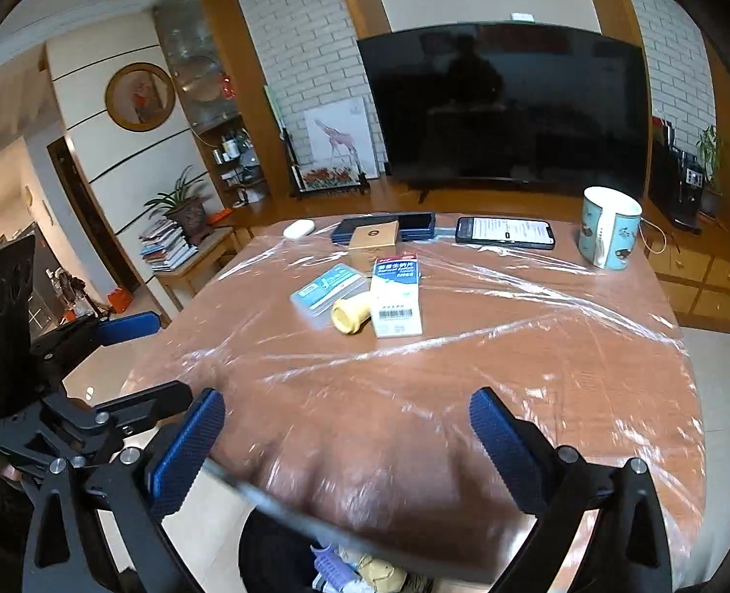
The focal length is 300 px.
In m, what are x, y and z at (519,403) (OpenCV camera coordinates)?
(0.126, 0.084, 0.208)

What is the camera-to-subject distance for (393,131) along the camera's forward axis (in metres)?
1.178

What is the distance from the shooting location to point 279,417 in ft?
0.821

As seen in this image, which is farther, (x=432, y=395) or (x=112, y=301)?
(x=112, y=301)

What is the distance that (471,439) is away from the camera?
197mm

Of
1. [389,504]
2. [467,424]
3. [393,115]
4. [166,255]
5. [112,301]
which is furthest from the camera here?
[112,301]

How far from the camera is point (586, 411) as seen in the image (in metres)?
0.181

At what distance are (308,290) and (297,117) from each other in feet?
5.768

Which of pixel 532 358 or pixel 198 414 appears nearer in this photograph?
pixel 198 414

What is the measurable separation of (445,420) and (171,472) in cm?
20.1

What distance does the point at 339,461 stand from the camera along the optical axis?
20.8 centimetres

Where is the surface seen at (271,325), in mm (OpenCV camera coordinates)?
(-115, 35, 354)

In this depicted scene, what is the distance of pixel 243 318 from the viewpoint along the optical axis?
0.380 metres

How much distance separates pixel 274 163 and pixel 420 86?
3.562 feet

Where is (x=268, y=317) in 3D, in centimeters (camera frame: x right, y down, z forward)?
(-12.2, 2.6, 36.7)

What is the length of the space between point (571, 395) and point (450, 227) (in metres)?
0.301

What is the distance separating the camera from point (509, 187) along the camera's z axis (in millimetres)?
1244

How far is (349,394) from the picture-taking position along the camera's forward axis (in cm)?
25.6

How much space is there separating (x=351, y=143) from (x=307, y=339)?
5.284 ft

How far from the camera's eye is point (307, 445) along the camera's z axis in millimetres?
224

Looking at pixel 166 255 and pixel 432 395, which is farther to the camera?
pixel 166 255

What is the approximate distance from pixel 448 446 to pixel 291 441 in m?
0.130

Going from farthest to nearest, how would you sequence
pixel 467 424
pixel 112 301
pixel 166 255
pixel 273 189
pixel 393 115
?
pixel 112 301, pixel 273 189, pixel 166 255, pixel 393 115, pixel 467 424
